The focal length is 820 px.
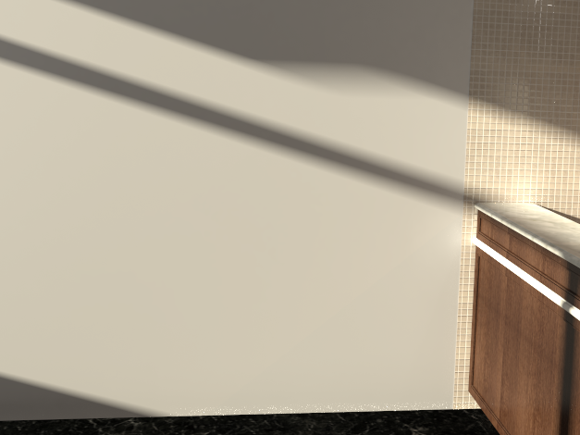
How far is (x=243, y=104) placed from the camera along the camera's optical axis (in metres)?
3.95

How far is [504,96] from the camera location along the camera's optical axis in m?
4.03

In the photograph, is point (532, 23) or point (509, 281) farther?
point (532, 23)

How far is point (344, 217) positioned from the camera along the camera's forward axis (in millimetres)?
4085

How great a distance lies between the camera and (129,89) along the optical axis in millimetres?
3900

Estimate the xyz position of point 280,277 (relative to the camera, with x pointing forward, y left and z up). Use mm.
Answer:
(4118, 43, -294)

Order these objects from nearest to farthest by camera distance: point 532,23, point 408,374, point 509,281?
point 509,281 < point 532,23 < point 408,374

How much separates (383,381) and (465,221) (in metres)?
0.92

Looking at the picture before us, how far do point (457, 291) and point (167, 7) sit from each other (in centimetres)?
202

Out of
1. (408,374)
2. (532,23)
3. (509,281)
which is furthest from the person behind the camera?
(408,374)

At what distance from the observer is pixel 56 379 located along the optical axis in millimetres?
4126

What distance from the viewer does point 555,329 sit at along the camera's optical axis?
3.16m

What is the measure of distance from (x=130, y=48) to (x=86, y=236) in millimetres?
921

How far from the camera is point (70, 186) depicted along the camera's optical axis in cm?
396

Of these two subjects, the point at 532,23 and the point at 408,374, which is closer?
the point at 532,23

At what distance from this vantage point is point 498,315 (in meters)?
3.84

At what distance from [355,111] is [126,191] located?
1171 mm

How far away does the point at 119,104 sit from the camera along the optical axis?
3909 millimetres

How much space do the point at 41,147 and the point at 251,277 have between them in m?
1.17

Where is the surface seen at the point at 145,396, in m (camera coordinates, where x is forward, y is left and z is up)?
(4.18, 0.70, -0.87)

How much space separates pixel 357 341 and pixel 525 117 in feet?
4.68

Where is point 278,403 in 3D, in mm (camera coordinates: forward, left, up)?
(4235, 51, -931)
